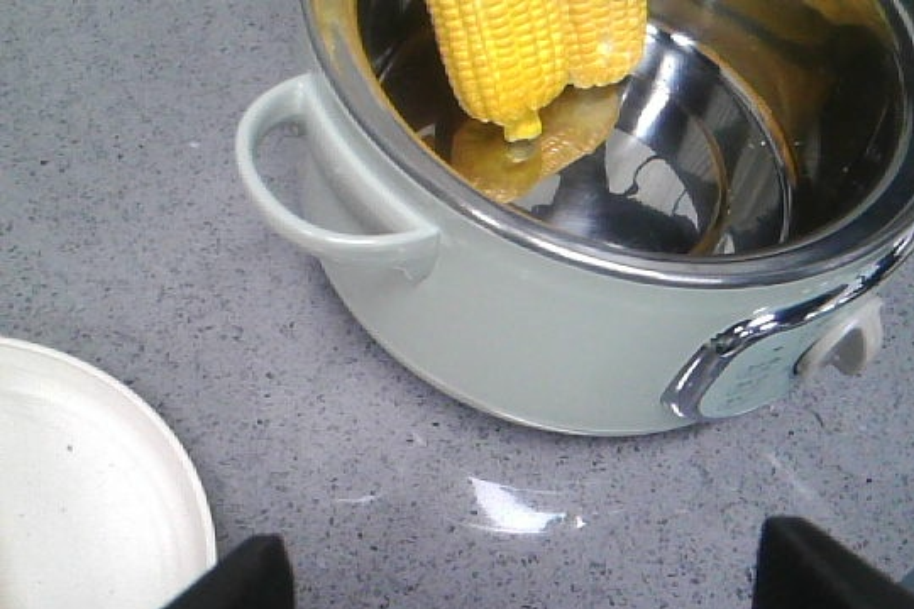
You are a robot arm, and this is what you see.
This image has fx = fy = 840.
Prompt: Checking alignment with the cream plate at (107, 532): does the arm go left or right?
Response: The cream plate at (107, 532)? left.

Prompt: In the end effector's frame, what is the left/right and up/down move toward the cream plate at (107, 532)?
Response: It's 14.8 cm to the left and 9.4 cm down in the gripper's frame.

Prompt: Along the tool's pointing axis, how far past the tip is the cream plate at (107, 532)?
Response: It's 16.1 cm.

